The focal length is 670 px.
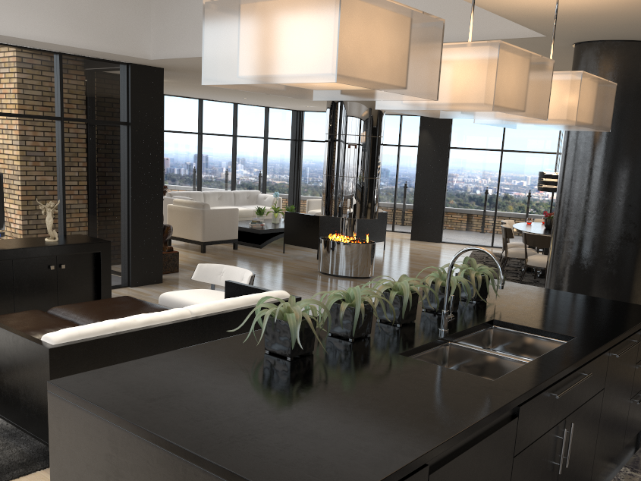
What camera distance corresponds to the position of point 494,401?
221 centimetres

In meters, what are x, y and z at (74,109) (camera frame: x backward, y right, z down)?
(-7.80, -2.80, -1.48)

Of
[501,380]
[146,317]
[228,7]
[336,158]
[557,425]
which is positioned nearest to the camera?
[228,7]

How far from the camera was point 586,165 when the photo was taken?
4991mm

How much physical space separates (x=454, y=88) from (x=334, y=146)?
7.20 meters

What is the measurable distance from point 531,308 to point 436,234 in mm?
10966

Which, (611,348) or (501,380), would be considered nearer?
(501,380)

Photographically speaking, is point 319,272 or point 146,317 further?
point 319,272

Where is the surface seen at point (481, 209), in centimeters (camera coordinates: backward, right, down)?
(-1429, 343, -65)

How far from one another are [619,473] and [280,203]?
39.3 feet

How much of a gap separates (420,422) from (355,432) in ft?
0.74

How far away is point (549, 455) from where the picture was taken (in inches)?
103

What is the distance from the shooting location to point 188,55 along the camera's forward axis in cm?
732

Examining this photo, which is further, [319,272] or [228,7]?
[319,272]

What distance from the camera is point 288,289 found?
352 inches

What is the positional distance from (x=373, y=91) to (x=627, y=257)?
343 centimetres

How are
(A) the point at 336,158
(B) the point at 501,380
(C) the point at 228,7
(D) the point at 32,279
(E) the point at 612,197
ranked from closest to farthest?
(C) the point at 228,7 < (B) the point at 501,380 < (E) the point at 612,197 < (D) the point at 32,279 < (A) the point at 336,158

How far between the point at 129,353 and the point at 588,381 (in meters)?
2.54

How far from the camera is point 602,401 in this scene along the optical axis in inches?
122

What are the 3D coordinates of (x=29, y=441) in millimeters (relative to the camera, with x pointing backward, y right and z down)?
(-4040, -1778, 1229)

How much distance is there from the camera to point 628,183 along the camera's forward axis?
4.93 meters

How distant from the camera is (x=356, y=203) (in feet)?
32.0

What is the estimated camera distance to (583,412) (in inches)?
114
